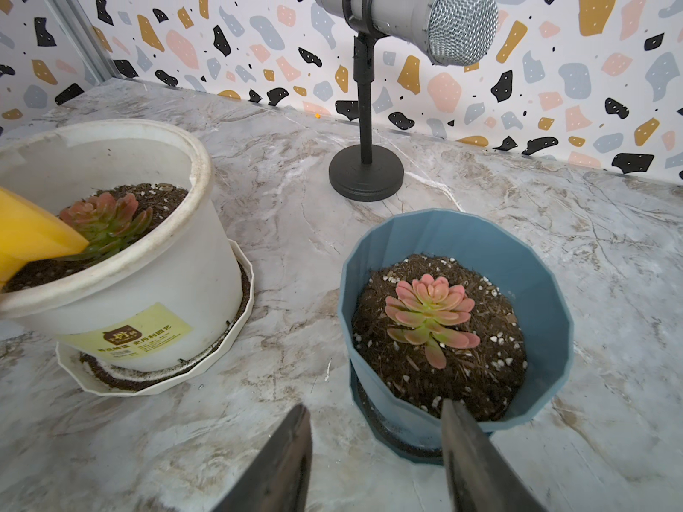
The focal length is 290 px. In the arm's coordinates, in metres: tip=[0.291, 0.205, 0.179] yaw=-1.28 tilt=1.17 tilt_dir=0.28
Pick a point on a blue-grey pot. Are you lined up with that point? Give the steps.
Blue-grey pot: at (548, 284)
Where the gripper would land, going straight down: (375, 475)
Offset right in the image ~ 0.108 m
Offset up in the image ~ 0.083 m
Image right, in the arm's axes = (cos(yaw), sin(yaw)) = (cos(-1.28), sin(-1.28)) = (0.287, -0.958)
Image up, in the arm's axes = (-sin(yaw), cos(yaw)) = (0.958, 0.287)
Move = offset right * image right + offset up * image up = 0.108 * (0.287, -0.958) + 0.083 * (0.958, 0.287) = (0.111, -0.080) m
Goal = tip + move = (0.291, 0.205) + (0.111, -0.080) = (0.402, 0.125) m
Distance to move = sqrt(0.111**2 + (-0.080)**2) = 0.137 m
Lined up (within 0.02 m)? 0.137 >= 0.02, so no
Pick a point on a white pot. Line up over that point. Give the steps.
White pot: at (153, 274)
Where the gripper would land, going straight down: (375, 475)
Offset right in the image ~ -0.142 m
Offset up in the image ~ 0.085 m
Image right, in the arm's axes = (cos(yaw), sin(yaw)) = (cos(-1.28), sin(-1.28)) = (0.287, -0.958)
Image up, in the arm's axes = (-sin(yaw), cos(yaw)) = (0.958, 0.287)
Move = offset right * image right + offset up * image up = -0.142 * (0.287, -0.958) + 0.085 * (0.958, 0.287) = (0.041, 0.160) m
Goal = tip + move = (0.291, 0.205) + (0.041, 0.160) = (0.332, 0.365) m
Distance to move = sqrt(0.041**2 + 0.160**2) = 0.165 m
Lined up before moving (within 0.02 m)? 0.165 >= 0.02, so no
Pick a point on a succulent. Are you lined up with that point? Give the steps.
Succulent: at (428, 316)
Where the gripper would land, going straight down: (375, 475)
Offset right in the image ~ 0.034 m
Offset up in the image ~ 0.074 m
Image right, in the arm's axes = (cos(yaw), sin(yaw)) = (cos(-1.28), sin(-1.28)) = (0.287, -0.958)
Image up, in the arm's axes = (-sin(yaw), cos(yaw)) = (0.958, 0.287)
Move = offset right * image right + offset up * image up = 0.034 * (0.287, -0.958) + 0.074 * (0.958, 0.287) = (0.081, -0.011) m
Goal = tip + move = (0.291, 0.205) + (0.081, -0.011) = (0.372, 0.194) m
Distance to move = sqrt(0.081**2 + (-0.011)**2) = 0.082 m
Lined up (within 0.02 m)? 0.082 >= 0.02, so no
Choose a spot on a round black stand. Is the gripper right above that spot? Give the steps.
Round black stand: at (364, 176)
Where the gripper would land, going straight down: (375, 475)
Offset right in the image ~ -0.020 m
Offset up in the image ~ 0.315 m
Image right, in the arm's axes = (cos(yaw), sin(yaw)) = (cos(-1.28), sin(-1.28)) = (0.287, -0.958)
Image up, in the arm's axes = (-sin(yaw), cos(yaw)) = (0.958, 0.287)
Move = offset right * image right + offset up * image up = -0.020 * (0.287, -0.958) + 0.315 * (0.958, 0.287) = (0.296, 0.110) m
Goal = tip + move = (0.291, 0.205) + (0.296, 0.110) = (0.587, 0.315) m
Distance to move = sqrt(0.296**2 + 0.110**2) = 0.316 m
Lined up (within 0.02 m)? 0.316 >= 0.02, so no
